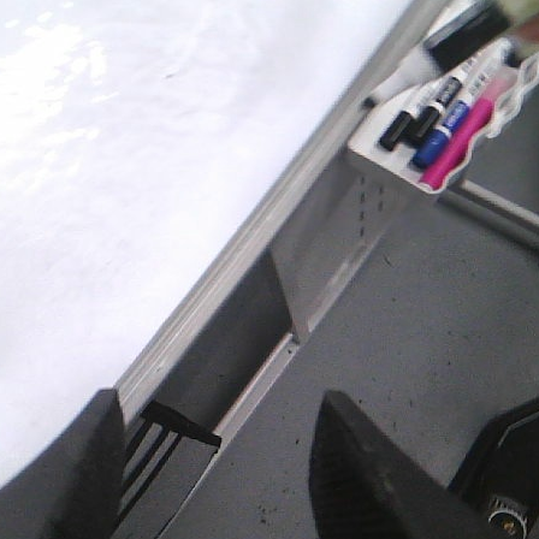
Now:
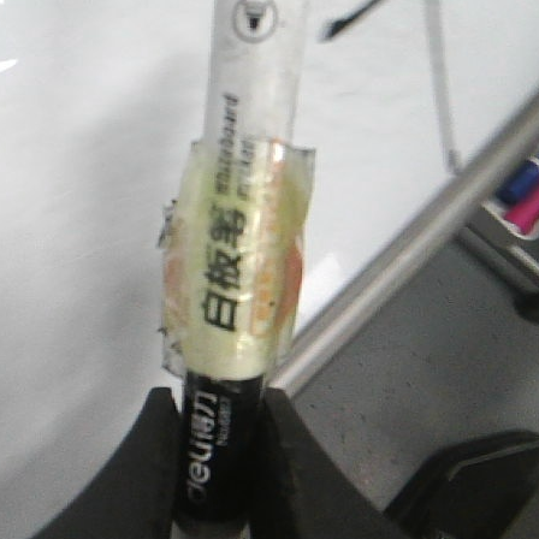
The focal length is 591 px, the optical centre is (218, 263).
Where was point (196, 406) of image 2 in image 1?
moved
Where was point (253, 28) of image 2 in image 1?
out of view
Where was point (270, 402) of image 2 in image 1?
on the gripper
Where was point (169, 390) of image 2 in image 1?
on the gripper
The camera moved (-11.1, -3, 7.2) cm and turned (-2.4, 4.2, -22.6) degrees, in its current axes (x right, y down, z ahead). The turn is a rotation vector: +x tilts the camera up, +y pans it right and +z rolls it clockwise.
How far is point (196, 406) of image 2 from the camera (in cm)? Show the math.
Match in image 1: it moved, so can't triangulate
Depth by eye ≈ 10.0 cm
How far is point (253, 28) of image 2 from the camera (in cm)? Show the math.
Match in image 1: out of view, so can't triangulate
Depth by eye ≈ 8.4 cm
